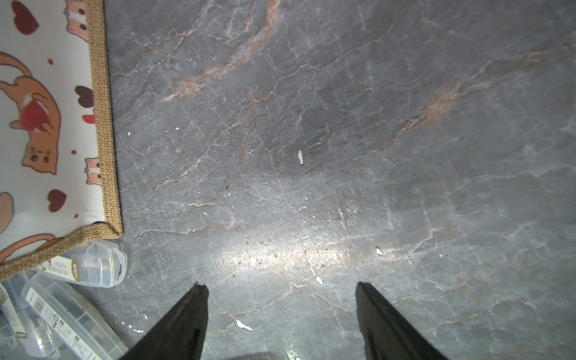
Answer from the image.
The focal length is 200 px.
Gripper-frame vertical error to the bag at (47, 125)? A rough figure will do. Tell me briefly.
You'd move 6cm up.
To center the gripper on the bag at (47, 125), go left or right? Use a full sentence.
Aligning the TCP with the bag at (47, 125) requires a shift to the left.
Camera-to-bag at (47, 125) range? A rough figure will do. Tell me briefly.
The bag at (47, 125) lies at roughly 14cm from the camera.
